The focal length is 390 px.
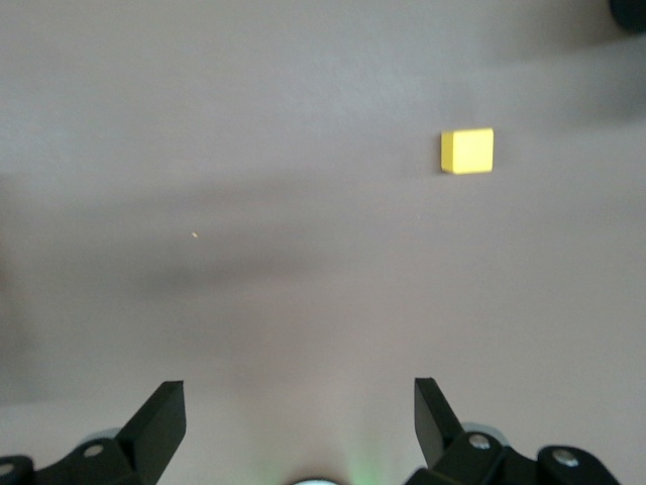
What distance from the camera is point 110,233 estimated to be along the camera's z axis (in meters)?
0.537

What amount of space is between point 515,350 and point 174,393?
0.596m

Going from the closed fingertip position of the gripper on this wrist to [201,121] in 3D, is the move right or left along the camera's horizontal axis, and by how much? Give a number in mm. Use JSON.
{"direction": "left", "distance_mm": 149}

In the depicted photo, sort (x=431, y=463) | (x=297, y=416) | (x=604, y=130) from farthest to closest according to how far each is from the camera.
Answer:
1. (x=297, y=416)
2. (x=604, y=130)
3. (x=431, y=463)

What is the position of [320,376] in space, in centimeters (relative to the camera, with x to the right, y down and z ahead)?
(-0.8, 20.7, 61.2)

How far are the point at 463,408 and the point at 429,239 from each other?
30.0 cm

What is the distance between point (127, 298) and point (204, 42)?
14.37 inches

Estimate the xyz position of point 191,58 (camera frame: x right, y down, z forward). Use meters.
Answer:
(-0.166, -0.230, 0.479)

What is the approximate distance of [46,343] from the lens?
1.902 ft

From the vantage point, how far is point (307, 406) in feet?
2.059

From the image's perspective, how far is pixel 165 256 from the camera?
54.9 centimetres

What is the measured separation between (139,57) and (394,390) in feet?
1.948

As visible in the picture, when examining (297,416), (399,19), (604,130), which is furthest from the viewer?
(297,416)

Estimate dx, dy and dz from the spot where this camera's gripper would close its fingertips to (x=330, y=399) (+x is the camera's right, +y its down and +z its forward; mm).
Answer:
(19, 189, 461)

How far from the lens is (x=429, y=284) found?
57.4 cm

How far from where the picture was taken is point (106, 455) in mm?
102

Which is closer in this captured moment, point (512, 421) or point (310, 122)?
point (310, 122)

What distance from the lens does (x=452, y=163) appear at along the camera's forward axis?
487 millimetres

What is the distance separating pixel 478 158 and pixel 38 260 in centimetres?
60.9

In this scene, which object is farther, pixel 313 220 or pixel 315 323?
pixel 315 323

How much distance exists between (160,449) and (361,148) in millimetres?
446

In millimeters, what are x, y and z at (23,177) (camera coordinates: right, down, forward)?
(-399, -88, 511)

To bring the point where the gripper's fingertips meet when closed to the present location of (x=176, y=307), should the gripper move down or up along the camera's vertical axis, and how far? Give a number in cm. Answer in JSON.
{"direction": "down", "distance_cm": 3.3}

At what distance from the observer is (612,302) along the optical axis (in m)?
0.593

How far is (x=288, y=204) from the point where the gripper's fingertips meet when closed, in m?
0.390

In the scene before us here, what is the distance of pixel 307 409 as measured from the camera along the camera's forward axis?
2.063 ft

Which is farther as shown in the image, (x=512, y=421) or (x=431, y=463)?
(x=512, y=421)
